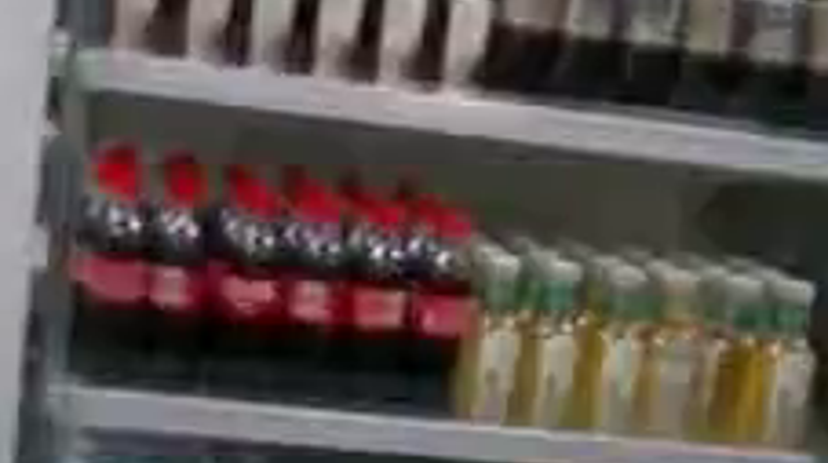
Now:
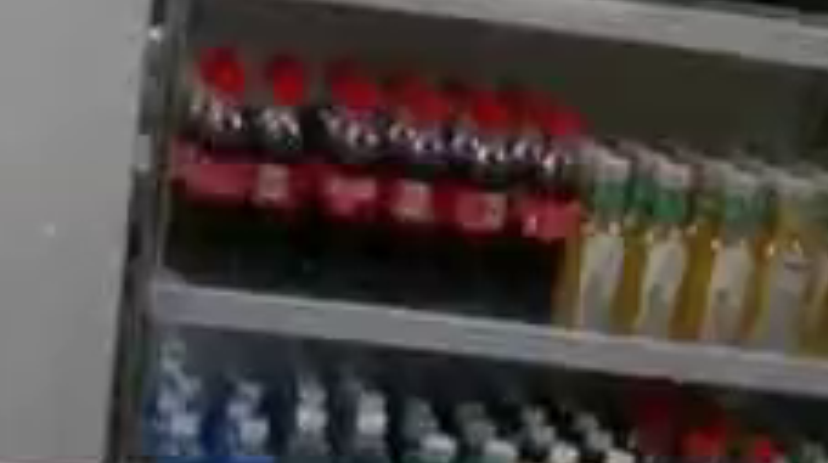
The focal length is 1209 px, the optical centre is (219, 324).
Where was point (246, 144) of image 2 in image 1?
[144, 245]
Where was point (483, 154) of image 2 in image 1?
[379, 252]
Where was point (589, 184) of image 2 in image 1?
[483, 279]
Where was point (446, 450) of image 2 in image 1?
out of view
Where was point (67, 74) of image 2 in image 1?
out of view
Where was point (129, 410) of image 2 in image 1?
out of view
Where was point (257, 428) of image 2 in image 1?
out of view
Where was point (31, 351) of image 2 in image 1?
out of view
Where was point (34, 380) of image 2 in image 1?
out of view
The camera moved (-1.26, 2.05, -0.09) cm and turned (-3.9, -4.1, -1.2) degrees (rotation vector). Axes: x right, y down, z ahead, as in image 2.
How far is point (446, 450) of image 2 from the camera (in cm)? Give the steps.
Match in image 1: out of view, so can't triangulate
Depth ≈ 136.4 cm
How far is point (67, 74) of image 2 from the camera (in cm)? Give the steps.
Match in image 1: out of view, so can't triangulate
Depth ≈ 179.8 cm
